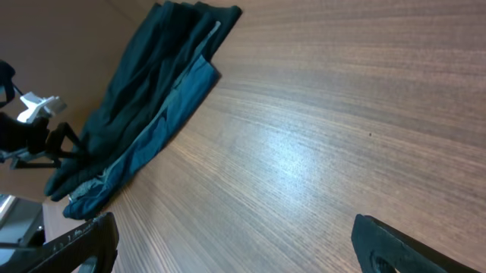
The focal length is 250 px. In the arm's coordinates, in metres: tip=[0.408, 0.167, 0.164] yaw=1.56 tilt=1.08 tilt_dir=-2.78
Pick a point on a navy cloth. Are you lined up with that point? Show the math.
Navy cloth: at (191, 88)
Going straight down, the gripper lands at: (352, 257)
Offset right in the image ≈ -0.228 m
Offset up in the image ≈ 0.302 m
Image right, in the arm's axes = (cos(yaw), sin(yaw)) = (cos(1.56), sin(1.56)) = (0.011, 1.000)
Image up, in the arm's axes = (-sin(yaw), cos(yaw)) = (-1.000, 0.011)
Move = offset right * image right + offset up * image up = -0.228 * (0.011, 1.000) + 0.302 * (-1.000, 0.011) = (-0.305, -0.225) m
Goal = tip + move = (0.408, 0.167) + (-0.305, -0.225) = (0.103, -0.058) m
Distance to move = sqrt((-0.305)^2 + (-0.225)^2) = 0.379 m
Lined up (within 0.02 m)? 0.379 >= 0.02, so no
